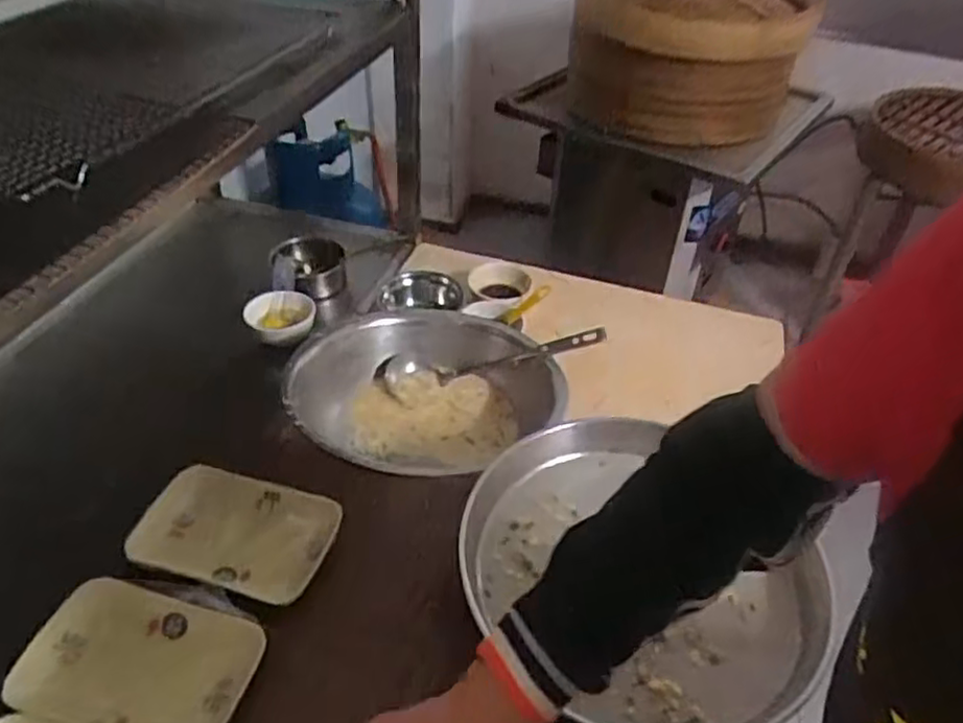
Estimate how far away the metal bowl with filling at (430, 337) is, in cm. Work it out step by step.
Edge pixels: (280, 392), (568, 392)
Real size across the view ~ 39.3 cm
Apparent size = 568 - 280 = 288 px
Focal length ~ 710 px
Depth = focal length * real size / apparent size = 710 * 39.3 / 288 = 96.9 cm
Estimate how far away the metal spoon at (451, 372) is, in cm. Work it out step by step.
Edge pixels: (373, 376), (606, 338)
Real size across the view ~ 33.9 cm
Apparent size = sqrt((606 - 373)**2 + (376 - 338)**2) = 236 px
Depth = focal length * real size / apparent size = 710 * 33.9 / 236 = 102.0 cm
